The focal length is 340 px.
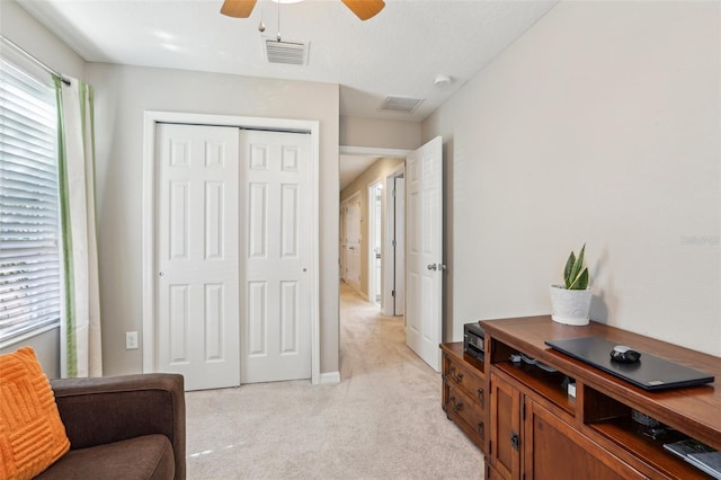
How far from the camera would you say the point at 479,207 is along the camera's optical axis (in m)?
2.53

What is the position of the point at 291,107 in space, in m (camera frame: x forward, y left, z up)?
(2.67, 0.55, 1.04)

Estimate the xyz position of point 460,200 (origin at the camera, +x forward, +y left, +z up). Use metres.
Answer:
(2.79, -0.82, 0.33)

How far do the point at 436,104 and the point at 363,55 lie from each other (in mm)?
1072

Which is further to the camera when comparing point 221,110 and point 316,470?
point 221,110

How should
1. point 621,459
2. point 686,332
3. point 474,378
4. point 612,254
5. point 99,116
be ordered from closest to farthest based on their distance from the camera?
point 621,459 → point 686,332 → point 612,254 → point 474,378 → point 99,116

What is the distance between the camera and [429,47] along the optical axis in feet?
7.14

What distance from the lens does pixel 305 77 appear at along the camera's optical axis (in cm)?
260

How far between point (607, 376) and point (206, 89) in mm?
2873

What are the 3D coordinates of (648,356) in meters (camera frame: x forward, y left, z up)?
(1.05, -0.89, -0.36)

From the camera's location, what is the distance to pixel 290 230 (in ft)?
8.93

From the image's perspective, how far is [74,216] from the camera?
2109mm

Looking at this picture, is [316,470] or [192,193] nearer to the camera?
[316,470]

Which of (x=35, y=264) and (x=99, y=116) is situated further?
(x=99, y=116)

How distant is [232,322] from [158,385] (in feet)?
4.44

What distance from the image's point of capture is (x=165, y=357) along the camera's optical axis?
2516mm

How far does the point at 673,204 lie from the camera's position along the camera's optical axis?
4.07 ft

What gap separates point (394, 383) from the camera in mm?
2652

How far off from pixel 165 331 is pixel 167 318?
0.33 ft

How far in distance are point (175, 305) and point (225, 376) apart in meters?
0.66

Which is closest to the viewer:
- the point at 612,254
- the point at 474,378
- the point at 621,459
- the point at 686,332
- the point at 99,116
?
the point at 621,459

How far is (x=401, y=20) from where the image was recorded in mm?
1905

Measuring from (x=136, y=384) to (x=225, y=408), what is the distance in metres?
1.17
